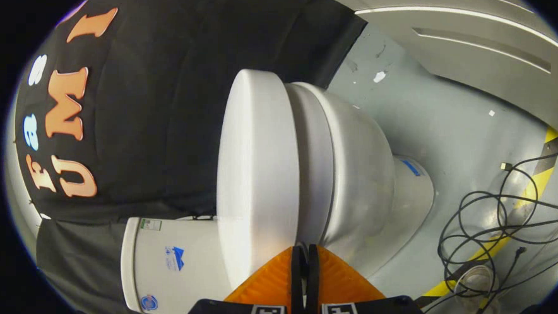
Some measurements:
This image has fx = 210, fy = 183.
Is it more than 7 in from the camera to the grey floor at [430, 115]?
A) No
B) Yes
B
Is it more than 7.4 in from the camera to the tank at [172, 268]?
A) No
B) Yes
B
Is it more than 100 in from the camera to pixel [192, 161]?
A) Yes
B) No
B
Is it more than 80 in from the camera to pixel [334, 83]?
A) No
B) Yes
A
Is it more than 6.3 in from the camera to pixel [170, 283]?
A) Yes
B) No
A
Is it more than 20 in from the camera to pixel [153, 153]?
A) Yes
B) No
A
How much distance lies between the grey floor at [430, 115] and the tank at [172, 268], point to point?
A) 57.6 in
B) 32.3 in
B
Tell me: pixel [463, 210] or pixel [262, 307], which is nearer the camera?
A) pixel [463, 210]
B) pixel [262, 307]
B
